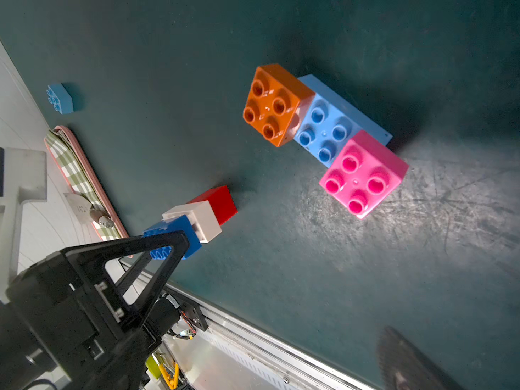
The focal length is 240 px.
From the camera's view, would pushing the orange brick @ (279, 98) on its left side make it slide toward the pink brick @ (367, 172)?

Yes.

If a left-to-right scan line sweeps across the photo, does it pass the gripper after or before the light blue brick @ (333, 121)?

Before.

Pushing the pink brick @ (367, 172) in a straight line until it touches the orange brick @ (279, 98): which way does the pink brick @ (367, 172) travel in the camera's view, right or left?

Left.

